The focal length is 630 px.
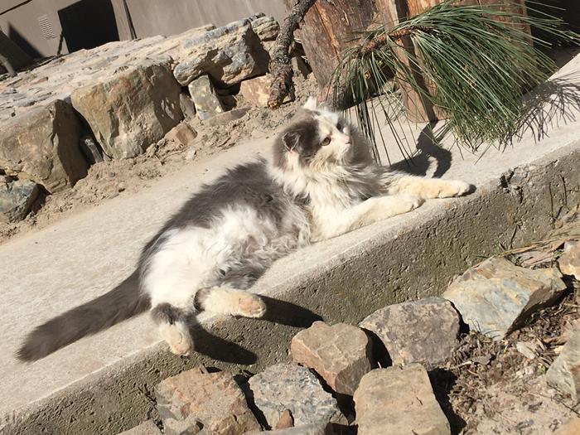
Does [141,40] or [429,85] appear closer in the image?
[429,85]

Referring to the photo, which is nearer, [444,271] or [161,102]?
[444,271]

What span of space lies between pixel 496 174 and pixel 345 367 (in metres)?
1.39

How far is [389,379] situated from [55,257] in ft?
8.65

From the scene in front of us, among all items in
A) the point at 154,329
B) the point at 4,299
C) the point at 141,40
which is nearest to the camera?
the point at 154,329

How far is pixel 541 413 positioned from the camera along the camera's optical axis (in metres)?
2.38

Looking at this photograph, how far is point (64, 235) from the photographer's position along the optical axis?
15.2 ft

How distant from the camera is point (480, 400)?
2.56 meters

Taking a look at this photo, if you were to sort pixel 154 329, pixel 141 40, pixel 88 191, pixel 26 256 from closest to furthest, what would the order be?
pixel 154 329 → pixel 26 256 → pixel 88 191 → pixel 141 40

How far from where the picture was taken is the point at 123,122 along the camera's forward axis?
5.57m

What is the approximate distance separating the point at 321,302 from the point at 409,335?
1.43 ft

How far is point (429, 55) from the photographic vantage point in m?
3.69

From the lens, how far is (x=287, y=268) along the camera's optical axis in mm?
3053

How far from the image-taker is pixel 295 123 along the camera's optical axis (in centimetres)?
342

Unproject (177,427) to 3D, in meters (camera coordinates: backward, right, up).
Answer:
(-2.50, -0.45, -0.84)

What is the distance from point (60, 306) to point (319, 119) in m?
1.70

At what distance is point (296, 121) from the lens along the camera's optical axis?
3.46 m

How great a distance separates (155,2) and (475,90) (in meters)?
5.41

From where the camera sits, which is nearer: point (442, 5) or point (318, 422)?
point (318, 422)

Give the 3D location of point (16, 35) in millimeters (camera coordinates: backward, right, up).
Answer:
(-9391, -4103, 2731)

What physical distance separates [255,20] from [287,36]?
2.71 meters

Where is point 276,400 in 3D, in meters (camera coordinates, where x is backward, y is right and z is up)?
(-2.59, -0.06, -0.76)

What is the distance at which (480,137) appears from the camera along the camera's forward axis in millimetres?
3732
